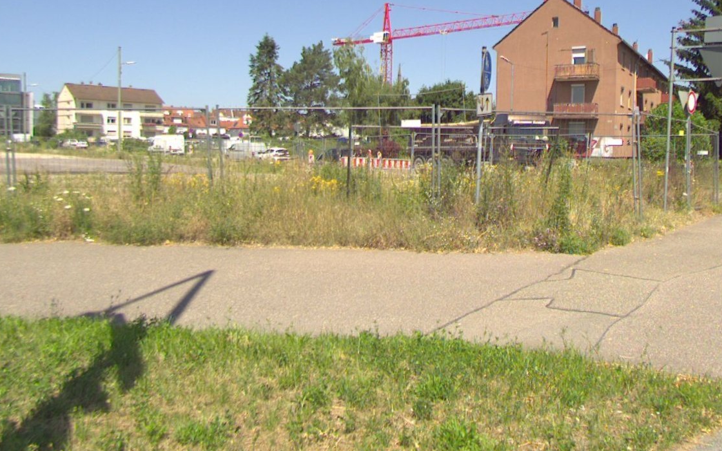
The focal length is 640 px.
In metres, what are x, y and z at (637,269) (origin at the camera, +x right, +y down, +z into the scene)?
(3.40, 0.52, 7.78)

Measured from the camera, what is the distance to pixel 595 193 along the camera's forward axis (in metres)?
10.6

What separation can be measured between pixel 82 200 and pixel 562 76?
42449 millimetres

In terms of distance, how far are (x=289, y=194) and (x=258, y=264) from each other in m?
2.13

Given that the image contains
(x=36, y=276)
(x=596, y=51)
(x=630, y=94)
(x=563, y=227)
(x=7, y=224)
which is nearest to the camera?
(x=36, y=276)

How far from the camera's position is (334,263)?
7.80 m

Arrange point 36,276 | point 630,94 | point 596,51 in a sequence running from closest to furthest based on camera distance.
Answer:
point 36,276 < point 596,51 < point 630,94

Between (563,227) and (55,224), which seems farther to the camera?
(55,224)

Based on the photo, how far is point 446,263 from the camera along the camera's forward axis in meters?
7.88

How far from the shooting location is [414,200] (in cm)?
1069

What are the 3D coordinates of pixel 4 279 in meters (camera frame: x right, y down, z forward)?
(-3.70, 0.53, 6.98)

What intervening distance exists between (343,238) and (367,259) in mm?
1173

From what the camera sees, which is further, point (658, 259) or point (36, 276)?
point (658, 259)

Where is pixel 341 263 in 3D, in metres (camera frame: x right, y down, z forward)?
(-0.22, 0.43, 7.79)

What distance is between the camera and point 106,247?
892 centimetres

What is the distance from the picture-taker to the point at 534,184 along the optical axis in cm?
1018

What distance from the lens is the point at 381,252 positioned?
337 inches

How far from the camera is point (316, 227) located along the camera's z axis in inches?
358

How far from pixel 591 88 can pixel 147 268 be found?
4445 cm

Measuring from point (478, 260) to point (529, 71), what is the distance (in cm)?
4381

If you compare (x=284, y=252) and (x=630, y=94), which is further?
(x=630, y=94)

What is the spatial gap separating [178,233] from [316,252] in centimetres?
225

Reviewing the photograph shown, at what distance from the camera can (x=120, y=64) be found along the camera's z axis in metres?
53.7
